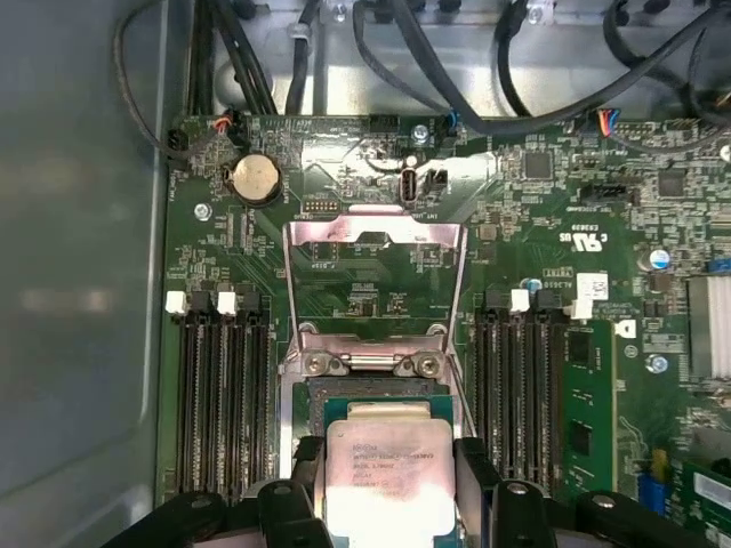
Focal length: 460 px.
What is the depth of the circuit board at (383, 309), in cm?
19.2
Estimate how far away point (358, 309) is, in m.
0.193
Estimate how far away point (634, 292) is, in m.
0.192
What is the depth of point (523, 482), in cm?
11.2
